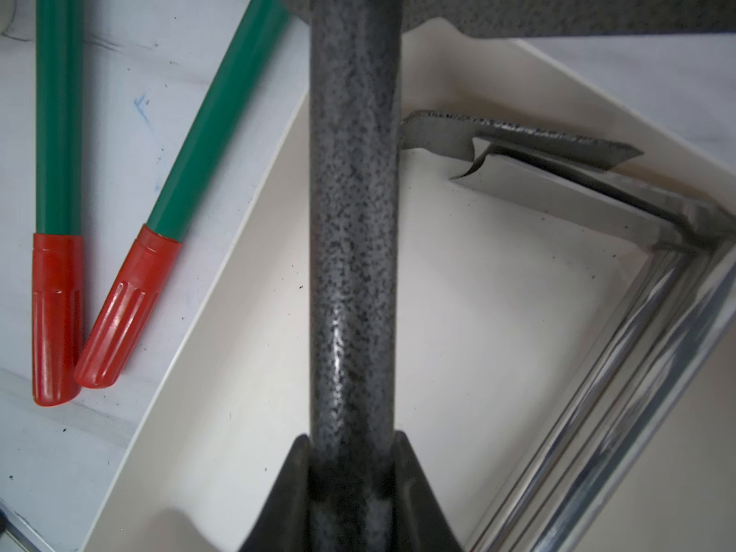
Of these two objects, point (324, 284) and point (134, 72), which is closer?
point (324, 284)

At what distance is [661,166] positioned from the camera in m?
0.134

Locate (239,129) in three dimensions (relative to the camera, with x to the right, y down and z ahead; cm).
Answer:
(-8.5, -9.0, 19.9)

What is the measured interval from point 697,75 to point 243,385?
0.345 meters

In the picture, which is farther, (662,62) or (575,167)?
(662,62)

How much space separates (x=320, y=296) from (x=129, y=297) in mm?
179

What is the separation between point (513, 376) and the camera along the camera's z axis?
21.1 cm

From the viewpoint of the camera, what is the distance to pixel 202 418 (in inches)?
8.09

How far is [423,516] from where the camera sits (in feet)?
0.193

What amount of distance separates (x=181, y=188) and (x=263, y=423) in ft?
0.500

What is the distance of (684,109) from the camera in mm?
206

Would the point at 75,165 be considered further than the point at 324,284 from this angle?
Yes

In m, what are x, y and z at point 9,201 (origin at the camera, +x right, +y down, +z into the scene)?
(-0.250, -0.048, 0.199)

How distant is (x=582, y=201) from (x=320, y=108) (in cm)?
15.3

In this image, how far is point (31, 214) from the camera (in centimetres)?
20.0

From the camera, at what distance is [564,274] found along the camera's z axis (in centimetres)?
20.7

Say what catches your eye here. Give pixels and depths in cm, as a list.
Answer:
- cream-white storage box (492, 296): 20.8 cm
- grey speckled small hoe (352, 238): 7.1 cm

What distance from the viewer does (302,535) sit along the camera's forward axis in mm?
58
